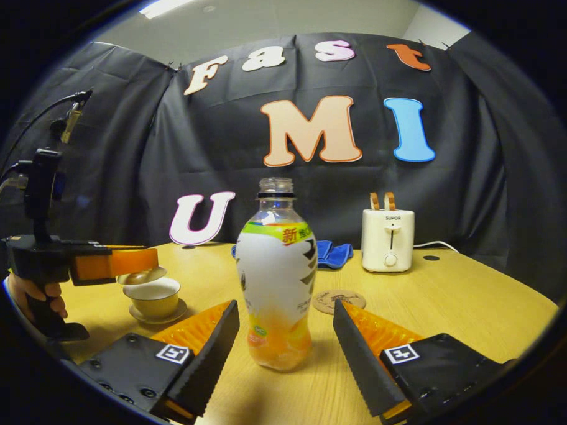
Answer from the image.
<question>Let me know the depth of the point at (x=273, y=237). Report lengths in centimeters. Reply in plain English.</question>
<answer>The camera is separated from the point at (x=273, y=237) by 12.8cm.</answer>
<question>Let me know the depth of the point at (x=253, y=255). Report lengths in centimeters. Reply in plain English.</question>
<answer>The camera is separated from the point at (x=253, y=255) by 13.1cm.</answer>
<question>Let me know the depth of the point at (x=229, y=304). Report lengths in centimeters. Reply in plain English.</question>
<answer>The camera is separated from the point at (x=229, y=304) by 13.2cm.</answer>
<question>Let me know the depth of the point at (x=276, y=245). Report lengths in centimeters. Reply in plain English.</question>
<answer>The camera is separated from the point at (x=276, y=245) by 12.8cm.</answer>
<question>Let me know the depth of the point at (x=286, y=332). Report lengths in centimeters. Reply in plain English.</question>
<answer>The camera is separated from the point at (x=286, y=332) by 14.0cm.</answer>
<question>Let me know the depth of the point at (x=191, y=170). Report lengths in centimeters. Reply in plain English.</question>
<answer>The camera is separated from the point at (x=191, y=170) by 86.9cm.</answer>
